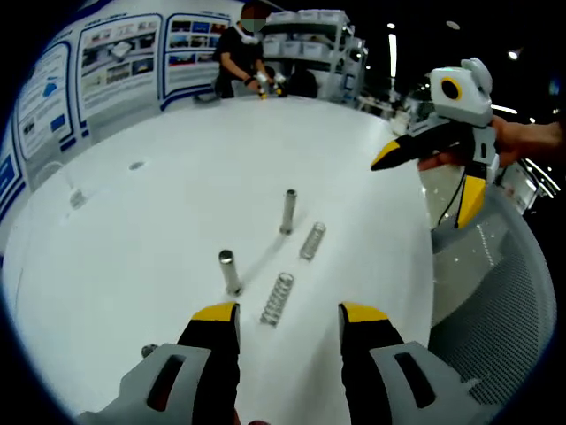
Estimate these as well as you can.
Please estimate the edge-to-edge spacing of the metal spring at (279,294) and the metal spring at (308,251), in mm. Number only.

27

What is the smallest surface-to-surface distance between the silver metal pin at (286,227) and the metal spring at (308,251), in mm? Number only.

20

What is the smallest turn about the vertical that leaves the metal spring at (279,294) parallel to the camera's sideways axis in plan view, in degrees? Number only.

70

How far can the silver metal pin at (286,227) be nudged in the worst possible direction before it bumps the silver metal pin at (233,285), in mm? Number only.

86

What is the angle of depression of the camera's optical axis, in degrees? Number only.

41

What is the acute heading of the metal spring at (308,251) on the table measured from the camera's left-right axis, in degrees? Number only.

63

